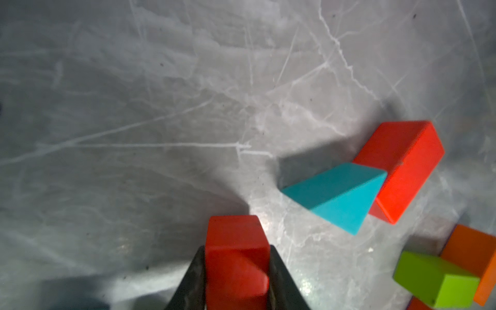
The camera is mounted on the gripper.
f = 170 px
Lining up the fingers on the small red block at 233,230 means moving them zero centimetres to the left and two centimetres up.
